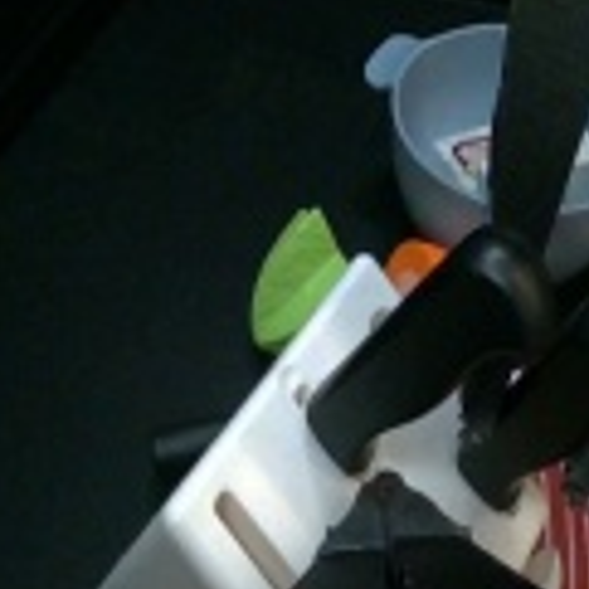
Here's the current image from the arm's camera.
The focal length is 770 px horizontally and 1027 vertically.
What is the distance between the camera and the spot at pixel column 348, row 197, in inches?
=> 15.8
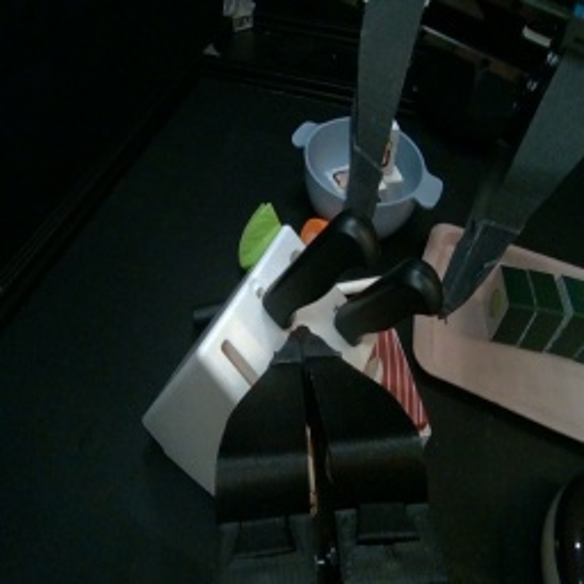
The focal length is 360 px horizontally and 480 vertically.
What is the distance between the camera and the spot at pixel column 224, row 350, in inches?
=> 5.6
